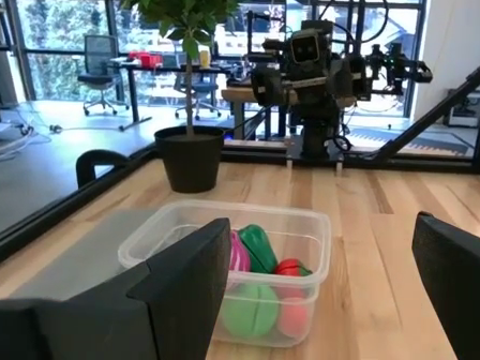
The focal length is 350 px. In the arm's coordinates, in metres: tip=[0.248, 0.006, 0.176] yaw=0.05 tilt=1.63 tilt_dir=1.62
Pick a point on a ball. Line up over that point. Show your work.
Ball: at (249, 313)
Where the gripper would land: below the image
Offset right in the image: about -0.034 m
Offset up in the image: about 0.133 m
Image right, in the arm's axes = (cos(yaw), sin(yaw)) = (cos(0.05), sin(0.05)) = (0.999, 0.050)
Image up, in the arm's axes = (-sin(yaw), cos(yaw)) = (-0.050, 0.999)
Move = offset right * image right + offset up * image up = -0.034 * (0.999, 0.050) + 0.133 * (-0.050, 0.999) = (-0.041, 0.131) m
Goal = tip + move = (0.248, 0.006) + (-0.041, 0.131) = (0.207, 0.137) m
Length of the move = sqrt((-0.041)^2 + 0.131^2) = 0.137 m
Lined up before the move (within 0.02 m)? 0.137 >= 0.02, so no
